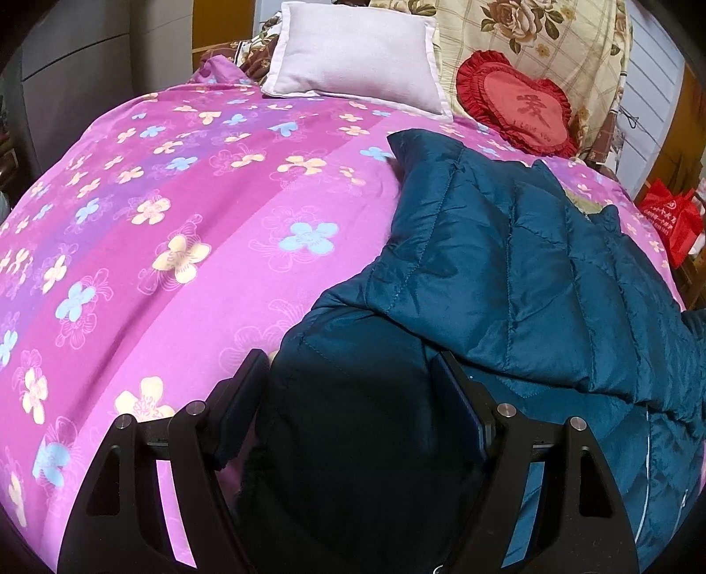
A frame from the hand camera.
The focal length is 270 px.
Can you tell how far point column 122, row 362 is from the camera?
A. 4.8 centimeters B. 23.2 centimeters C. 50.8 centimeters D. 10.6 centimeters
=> D
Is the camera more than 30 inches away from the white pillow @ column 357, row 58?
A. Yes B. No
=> B
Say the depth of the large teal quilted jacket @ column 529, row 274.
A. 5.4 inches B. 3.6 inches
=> A
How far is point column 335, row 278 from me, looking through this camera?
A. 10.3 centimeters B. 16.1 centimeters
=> B
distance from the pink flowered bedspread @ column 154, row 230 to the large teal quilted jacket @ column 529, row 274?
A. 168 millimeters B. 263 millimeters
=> B
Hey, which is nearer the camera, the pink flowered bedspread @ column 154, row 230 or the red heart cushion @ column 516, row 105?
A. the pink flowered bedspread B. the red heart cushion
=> A
